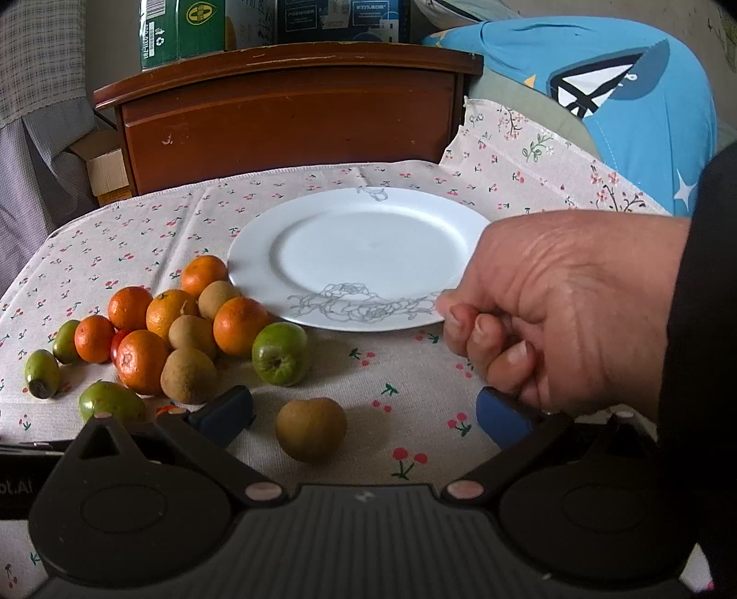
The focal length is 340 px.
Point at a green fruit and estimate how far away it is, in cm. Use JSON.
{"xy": [280, 354], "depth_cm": 14.8}
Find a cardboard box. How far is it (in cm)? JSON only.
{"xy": [300, 19], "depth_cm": 44.6}
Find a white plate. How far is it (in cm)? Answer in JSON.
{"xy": [364, 258], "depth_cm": 24.2}
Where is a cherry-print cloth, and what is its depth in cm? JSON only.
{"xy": [405, 394], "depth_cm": 15.6}
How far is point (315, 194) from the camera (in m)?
0.316
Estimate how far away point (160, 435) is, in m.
0.072
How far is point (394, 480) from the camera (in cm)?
12.4
